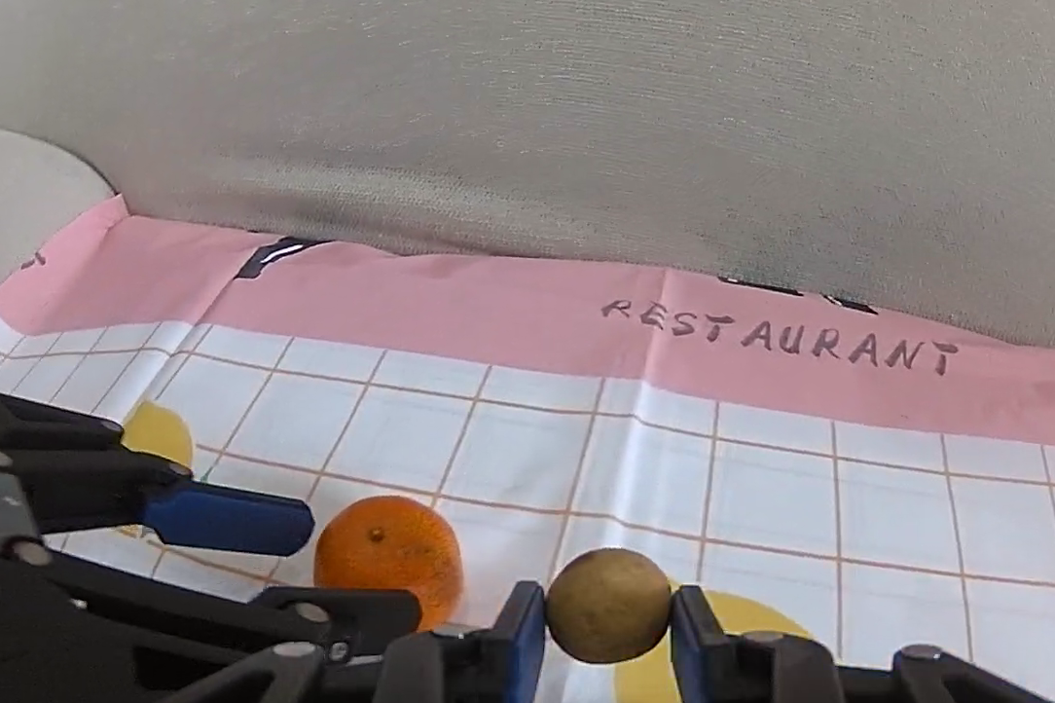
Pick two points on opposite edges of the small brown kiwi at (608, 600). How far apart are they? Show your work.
True size ≈ 2.3 cm
Endpoints: (608, 548), (608, 663)
Apparent size = 663 - 548 = 115 px
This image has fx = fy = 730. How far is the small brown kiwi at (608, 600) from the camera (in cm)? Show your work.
Depth = focal length × true size / apparent size = 730 × 2.3 / 115 = 14.6 cm
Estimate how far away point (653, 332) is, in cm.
32.1
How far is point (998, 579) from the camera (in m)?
0.238
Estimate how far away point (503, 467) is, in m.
0.269
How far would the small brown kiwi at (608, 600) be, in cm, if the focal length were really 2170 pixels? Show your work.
Depth = focal length × true size / apparent size = 2170 × 2.3 / 115 = 43.4 cm
